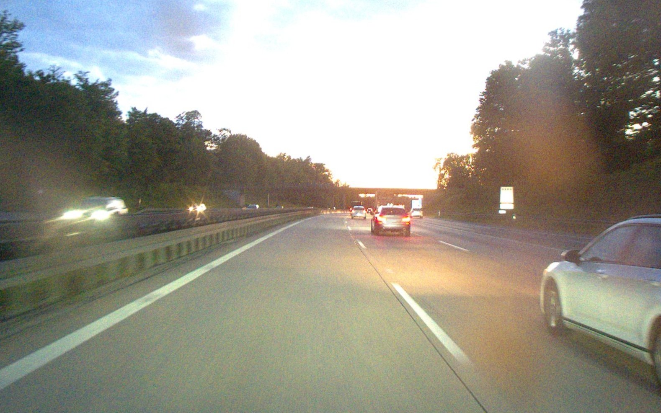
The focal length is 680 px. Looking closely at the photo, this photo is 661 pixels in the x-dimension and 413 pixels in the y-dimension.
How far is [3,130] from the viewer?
7879cm

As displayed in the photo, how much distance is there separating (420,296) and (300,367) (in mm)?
5134

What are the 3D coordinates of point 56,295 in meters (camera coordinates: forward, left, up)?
(10.78, 4.37, -1.35)

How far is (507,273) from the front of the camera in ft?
50.4

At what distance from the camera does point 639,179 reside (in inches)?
1923

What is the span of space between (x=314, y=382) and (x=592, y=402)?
2.24 m

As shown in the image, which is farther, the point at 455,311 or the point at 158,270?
the point at 158,270

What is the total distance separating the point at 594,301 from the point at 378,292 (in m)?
4.97

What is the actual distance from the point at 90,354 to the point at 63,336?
0.93m

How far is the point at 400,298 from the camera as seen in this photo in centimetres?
1086

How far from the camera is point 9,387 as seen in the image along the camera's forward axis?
5.47 m

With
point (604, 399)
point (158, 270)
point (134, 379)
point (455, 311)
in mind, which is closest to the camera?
point (604, 399)

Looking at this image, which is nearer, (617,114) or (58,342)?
(58,342)

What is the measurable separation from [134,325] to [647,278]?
5697 millimetres

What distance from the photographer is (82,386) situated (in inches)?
217

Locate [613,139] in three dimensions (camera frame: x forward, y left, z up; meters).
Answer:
(65.57, -27.34, 6.21)

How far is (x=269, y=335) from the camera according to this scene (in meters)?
7.82

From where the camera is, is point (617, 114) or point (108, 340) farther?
point (617, 114)

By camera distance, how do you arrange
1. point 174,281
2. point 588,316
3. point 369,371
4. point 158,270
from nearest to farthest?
point 369,371 < point 588,316 < point 174,281 < point 158,270

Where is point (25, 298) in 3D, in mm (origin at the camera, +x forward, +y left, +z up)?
(9274, 4187, -1207)

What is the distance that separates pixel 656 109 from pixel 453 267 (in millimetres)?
46838

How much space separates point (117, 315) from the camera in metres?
8.92

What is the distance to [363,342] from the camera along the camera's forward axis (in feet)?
24.4
